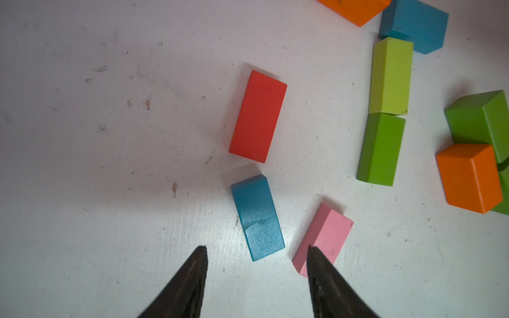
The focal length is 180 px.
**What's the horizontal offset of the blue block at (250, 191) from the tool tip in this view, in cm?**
Left by 0.4 cm

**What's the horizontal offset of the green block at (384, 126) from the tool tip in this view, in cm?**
Right by 11.6 cm

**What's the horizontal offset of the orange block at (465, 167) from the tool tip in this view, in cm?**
Right by 20.4 cm

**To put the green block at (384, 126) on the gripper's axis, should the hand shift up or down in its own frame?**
Up

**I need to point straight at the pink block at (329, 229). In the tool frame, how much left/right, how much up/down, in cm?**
Right by 6.5 cm; down by 3.6 cm

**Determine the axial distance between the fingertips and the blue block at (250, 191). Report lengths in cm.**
5.0 cm

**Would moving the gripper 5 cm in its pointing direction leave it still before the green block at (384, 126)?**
Yes

